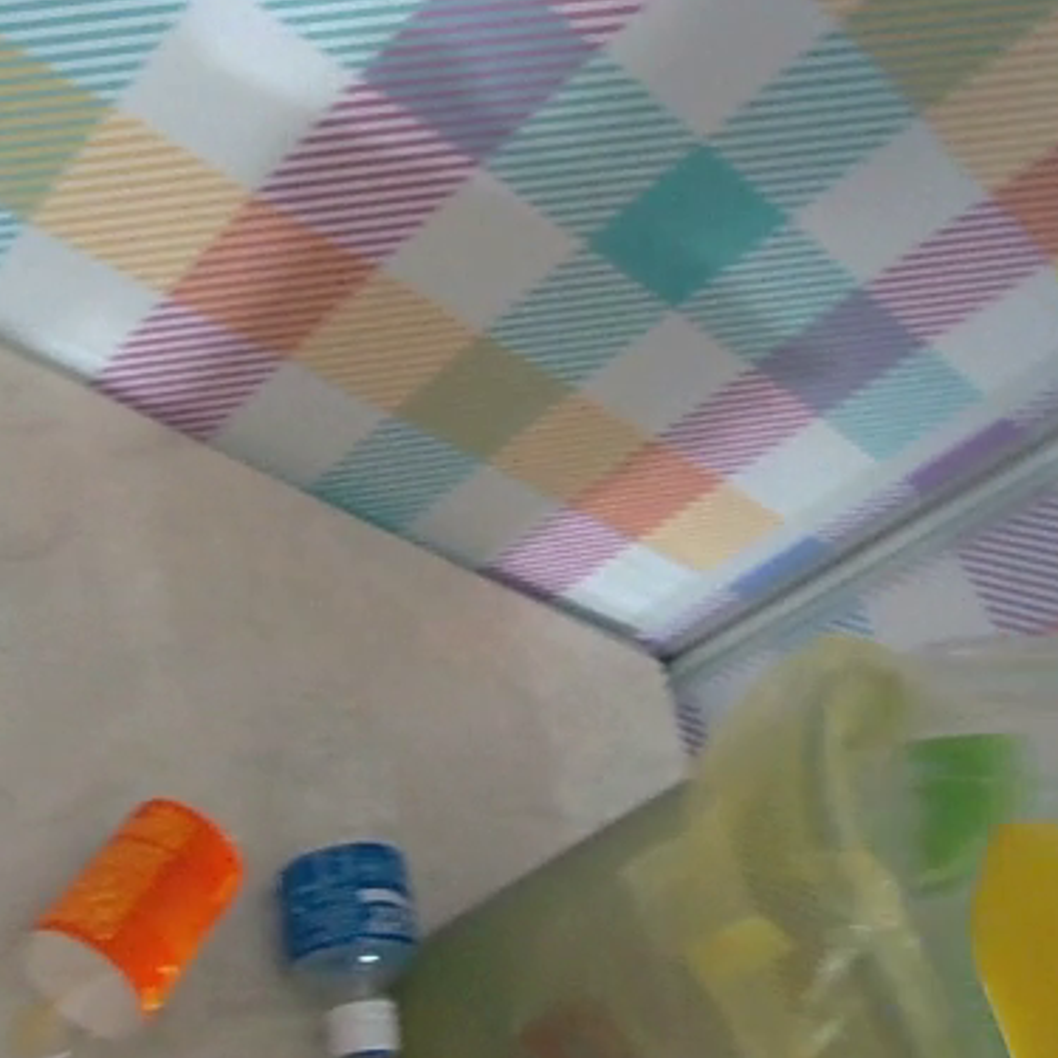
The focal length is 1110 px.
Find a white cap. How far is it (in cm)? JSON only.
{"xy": [362, 1028], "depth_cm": 49.6}
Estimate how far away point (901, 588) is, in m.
0.907
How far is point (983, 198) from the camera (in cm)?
66.6
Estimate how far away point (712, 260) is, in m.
0.676
